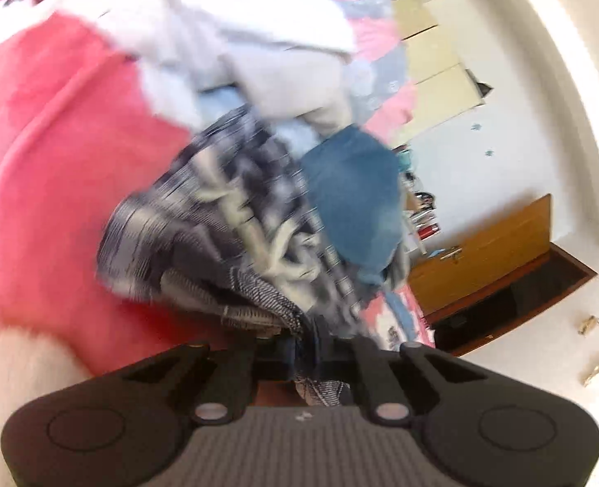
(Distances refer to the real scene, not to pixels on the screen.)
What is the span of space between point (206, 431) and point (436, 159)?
2.811 m

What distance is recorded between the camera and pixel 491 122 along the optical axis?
2246mm

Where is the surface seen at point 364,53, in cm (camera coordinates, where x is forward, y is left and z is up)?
(74.5, -18.3, 54.5)

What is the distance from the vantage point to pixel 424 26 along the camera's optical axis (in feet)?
5.817

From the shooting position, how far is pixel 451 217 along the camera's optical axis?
258.0 cm

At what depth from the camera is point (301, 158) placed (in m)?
0.421

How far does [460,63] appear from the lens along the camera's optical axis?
1814 mm

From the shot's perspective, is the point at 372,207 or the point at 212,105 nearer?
the point at 212,105

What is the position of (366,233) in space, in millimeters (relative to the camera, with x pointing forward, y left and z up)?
(468, -103, 16)

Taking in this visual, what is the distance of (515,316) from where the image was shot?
2.127 meters

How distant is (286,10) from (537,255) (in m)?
3.234

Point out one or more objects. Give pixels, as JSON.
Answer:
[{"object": "plaid garment", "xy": [218, 232]}]

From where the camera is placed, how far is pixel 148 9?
21.2cm

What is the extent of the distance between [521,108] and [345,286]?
9.518 ft

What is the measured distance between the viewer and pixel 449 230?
2569 mm

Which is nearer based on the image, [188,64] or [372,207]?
[188,64]

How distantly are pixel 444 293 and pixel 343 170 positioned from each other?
2.568m

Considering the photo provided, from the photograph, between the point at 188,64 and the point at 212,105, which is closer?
the point at 188,64
